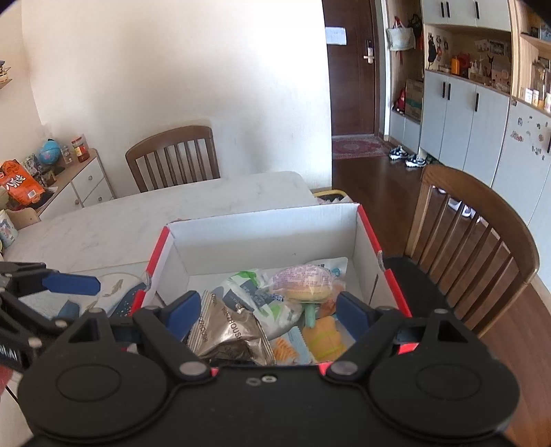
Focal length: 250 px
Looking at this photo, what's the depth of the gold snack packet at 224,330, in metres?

0.249 metres.

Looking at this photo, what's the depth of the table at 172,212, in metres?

0.578 metres.

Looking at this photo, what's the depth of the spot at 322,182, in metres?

1.435 metres.

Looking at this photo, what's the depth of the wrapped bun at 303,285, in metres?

0.287 metres.

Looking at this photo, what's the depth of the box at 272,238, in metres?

0.368 metres.

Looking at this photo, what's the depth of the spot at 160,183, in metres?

1.252 metres.

